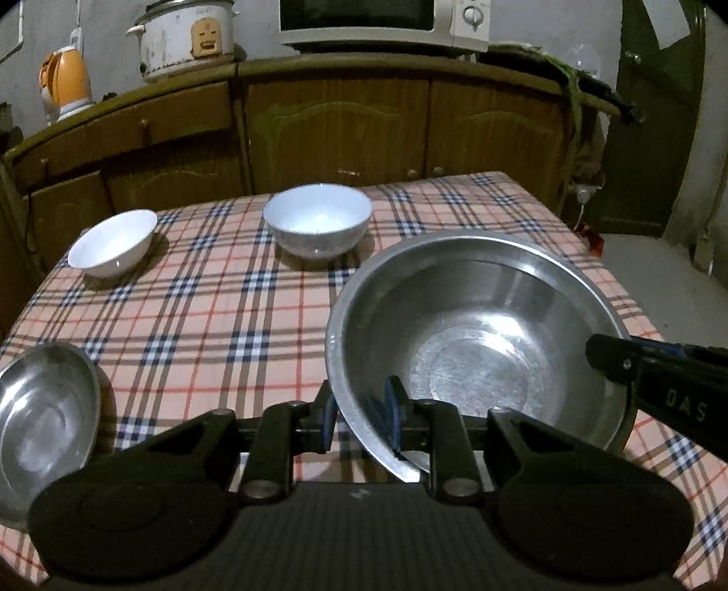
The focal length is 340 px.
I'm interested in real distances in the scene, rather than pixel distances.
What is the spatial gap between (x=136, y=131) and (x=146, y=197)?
0.163m

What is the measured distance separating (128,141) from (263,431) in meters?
0.734

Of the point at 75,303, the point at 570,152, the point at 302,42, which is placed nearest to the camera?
the point at 75,303

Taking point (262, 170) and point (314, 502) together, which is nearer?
point (314, 502)

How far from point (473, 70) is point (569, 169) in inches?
13.38

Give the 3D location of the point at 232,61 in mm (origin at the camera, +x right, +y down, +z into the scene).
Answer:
(-338, -647, 653)

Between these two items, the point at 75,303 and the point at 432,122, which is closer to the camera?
the point at 75,303

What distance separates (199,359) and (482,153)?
0.649 metres

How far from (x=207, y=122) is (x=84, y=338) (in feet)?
1.500

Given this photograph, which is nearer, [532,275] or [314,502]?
[314,502]

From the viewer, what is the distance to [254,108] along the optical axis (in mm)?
537

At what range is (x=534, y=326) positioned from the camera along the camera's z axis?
0.204 meters

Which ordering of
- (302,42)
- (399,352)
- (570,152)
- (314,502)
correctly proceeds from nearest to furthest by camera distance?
(314,502)
(399,352)
(302,42)
(570,152)

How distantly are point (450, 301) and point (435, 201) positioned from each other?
351mm

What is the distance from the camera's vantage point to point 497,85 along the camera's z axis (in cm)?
52.6

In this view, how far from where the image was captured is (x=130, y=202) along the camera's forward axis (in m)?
0.623

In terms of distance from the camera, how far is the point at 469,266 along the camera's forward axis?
0.215 m

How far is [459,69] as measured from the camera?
0.504 meters

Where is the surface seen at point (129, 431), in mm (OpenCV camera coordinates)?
(-194, 100, 221)

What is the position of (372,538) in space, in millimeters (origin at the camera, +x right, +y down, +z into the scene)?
(2, 38, 48)

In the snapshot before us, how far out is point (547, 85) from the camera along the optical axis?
1.662 feet

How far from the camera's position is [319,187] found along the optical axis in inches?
15.92

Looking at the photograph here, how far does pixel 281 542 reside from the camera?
0.150ft
